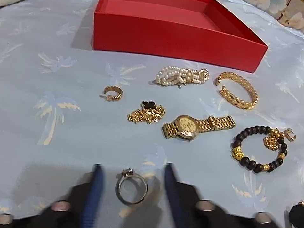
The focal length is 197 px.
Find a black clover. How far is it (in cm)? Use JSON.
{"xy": [146, 112], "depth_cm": 17.0}
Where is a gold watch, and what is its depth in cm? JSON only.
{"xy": [196, 126], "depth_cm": 16.3}
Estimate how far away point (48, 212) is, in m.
0.072
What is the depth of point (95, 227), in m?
0.106
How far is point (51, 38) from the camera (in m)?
0.239
